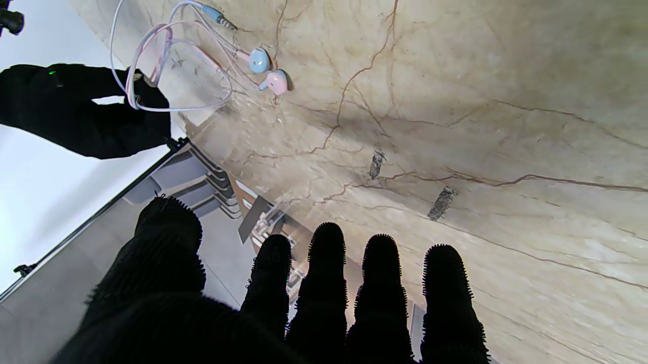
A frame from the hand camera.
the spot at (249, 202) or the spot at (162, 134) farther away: the spot at (249, 202)
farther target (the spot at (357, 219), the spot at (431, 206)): the spot at (357, 219)
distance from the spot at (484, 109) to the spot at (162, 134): 10.5 inches
